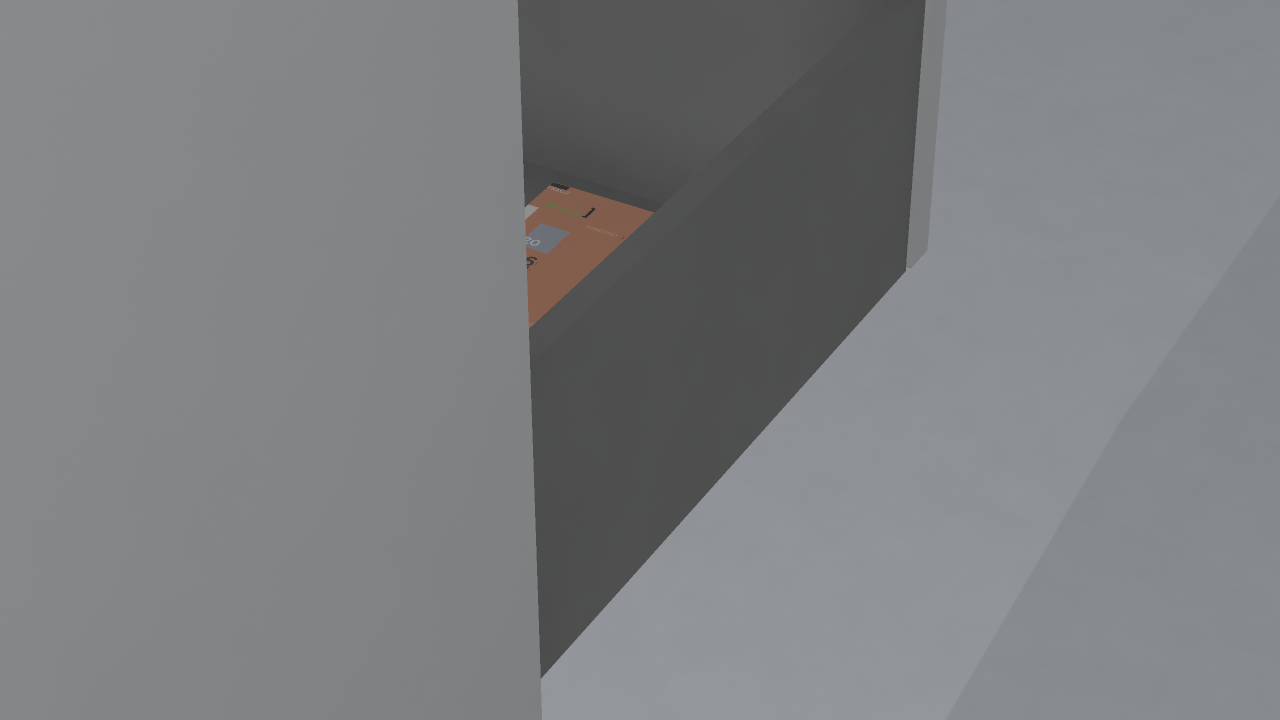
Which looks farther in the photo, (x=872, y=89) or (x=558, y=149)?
(x=558, y=149)

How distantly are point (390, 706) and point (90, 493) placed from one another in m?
0.139

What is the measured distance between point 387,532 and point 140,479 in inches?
3.67

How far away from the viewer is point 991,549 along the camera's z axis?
2527 millimetres

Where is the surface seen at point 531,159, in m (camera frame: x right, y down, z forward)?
(-0.038, -0.069, 0.853)

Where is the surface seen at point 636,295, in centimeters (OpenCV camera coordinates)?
(-0.1, -1.6, 62.9)

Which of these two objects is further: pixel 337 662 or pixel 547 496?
pixel 547 496

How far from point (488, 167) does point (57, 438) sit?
13.2cm

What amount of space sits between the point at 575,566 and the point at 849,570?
1875 mm

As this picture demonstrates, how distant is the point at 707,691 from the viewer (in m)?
2.358

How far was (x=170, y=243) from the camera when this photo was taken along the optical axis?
1.394ft

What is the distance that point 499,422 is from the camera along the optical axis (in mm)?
553

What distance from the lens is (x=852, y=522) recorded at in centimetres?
256.3

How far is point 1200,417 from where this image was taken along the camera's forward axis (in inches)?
106.62

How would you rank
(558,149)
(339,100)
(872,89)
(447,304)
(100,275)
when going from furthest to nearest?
(558,149) > (872,89) > (447,304) > (339,100) > (100,275)

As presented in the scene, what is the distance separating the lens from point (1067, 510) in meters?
2.578

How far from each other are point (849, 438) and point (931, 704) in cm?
41.7

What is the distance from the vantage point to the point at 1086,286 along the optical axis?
2916mm

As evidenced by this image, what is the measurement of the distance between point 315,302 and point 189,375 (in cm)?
3.7

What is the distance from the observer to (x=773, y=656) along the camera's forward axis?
7.865 ft

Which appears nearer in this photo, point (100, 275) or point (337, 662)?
point (100, 275)

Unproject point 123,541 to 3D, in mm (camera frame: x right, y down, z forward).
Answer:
(-92, 32, 439)

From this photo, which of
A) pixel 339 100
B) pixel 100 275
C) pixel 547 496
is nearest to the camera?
pixel 100 275
